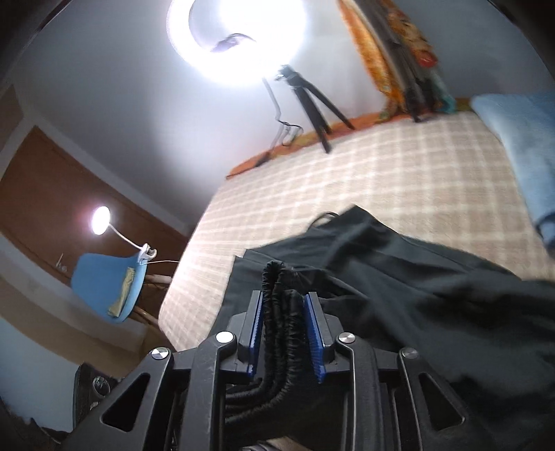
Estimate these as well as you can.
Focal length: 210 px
The estimated depth of pixel [257, 121] from the camera is 52.9 centimetres.
The additional distance from the camera to pixel [142, 188], beyond pixel [257, 275], is 105.5 centimetres.
The distance from the camera to pixel [195, 319] exceeds that to pixel [434, 210] by 21.2 centimetres.
Behind pixel [401, 260], at a greater camera distance, sits pixel [125, 187], by 122.6 centimetres.
The estimated distance from pixel [195, 319] to pixel [125, 187] is 163.5 centimetres.
